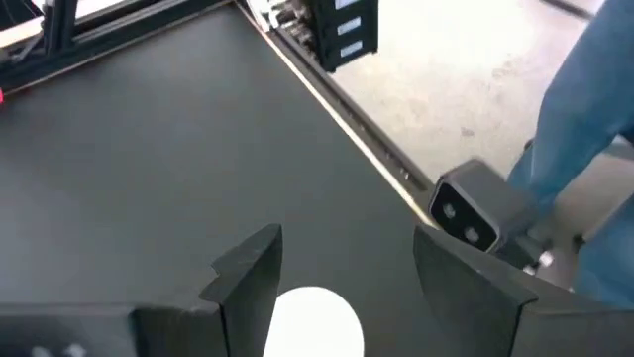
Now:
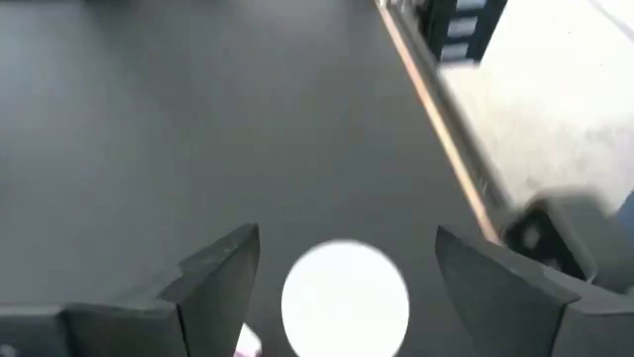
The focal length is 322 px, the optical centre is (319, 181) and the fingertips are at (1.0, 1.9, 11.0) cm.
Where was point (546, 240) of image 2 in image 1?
[460, 210]
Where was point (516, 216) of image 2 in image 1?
[434, 195]
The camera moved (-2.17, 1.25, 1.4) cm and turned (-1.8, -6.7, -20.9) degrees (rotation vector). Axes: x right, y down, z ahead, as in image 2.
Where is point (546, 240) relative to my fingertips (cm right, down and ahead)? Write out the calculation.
In image 1: (460, 210)
Lens distortion: small
Without the rotation = (460, 210) rotated by (1.8, 6.7, 20.9) degrees = (486, 259)
Disparity in x = 486 - 546 = -60 px
Pixels from centre = 486 - 319 = 167 px
Depth = (focal length * move right - pixels from centre * move ahead) / disparity = (322 * (-2.17) - 167 * 1.4) / (-60) = (-698.74 - 233.8) / (-60) = -932.54 / (-60) = 15.5 cm
Right of the camera = (x - centre x) * depth / focal length = (546 - 319) * 15.5 / 322 = 10.9 cm
Down from the camera = (y - centre y) * depth / focal length = (240 - 181) * 15.5 / 322 = 2.8 cm
From the fingertips = (right, down, depth) - fingertips = (10.9, 2.8, 15.5) - (1.0, 1.9, 11.0) = (9.9, 0.9, 4.5) cm
Between the fingers? no
